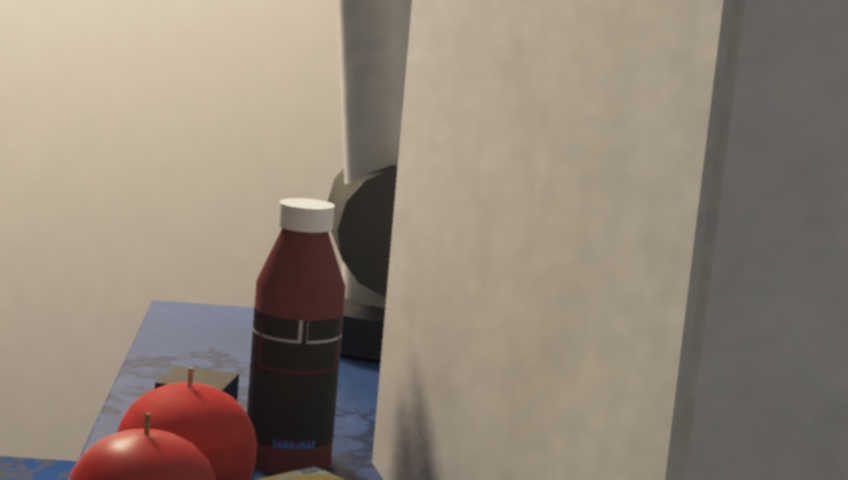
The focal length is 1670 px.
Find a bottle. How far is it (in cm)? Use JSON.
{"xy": [297, 342], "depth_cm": 90.1}
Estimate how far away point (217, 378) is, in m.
0.951
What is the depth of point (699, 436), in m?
0.547
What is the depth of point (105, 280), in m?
3.113
